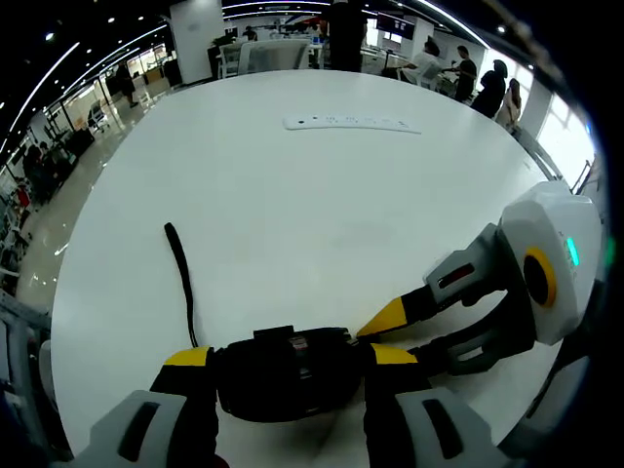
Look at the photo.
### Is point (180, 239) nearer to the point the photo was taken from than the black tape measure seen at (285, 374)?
nope

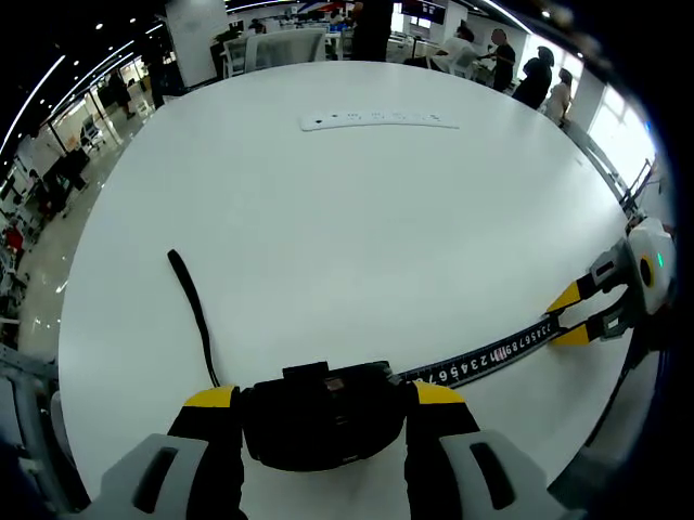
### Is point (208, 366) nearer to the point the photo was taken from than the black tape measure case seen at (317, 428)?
nope

